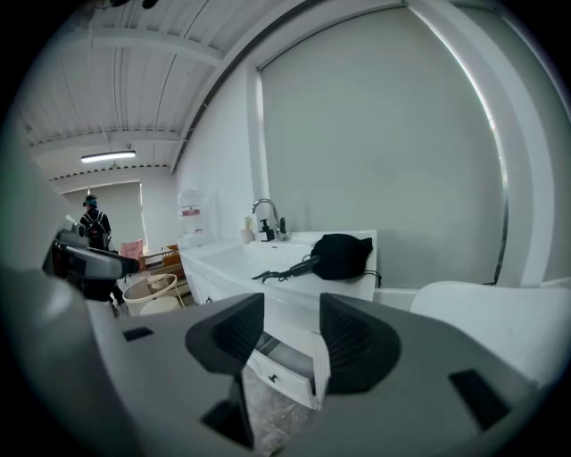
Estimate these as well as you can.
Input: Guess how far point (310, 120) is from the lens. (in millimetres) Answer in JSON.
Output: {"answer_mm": 758}
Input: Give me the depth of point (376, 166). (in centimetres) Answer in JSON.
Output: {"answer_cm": 59.7}
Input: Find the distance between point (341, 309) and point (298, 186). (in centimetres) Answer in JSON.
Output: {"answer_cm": 88.4}
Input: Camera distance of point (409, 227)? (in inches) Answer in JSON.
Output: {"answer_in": 21.2}
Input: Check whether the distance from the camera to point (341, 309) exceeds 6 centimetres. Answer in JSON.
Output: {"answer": true}
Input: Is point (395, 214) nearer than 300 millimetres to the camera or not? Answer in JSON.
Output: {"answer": false}
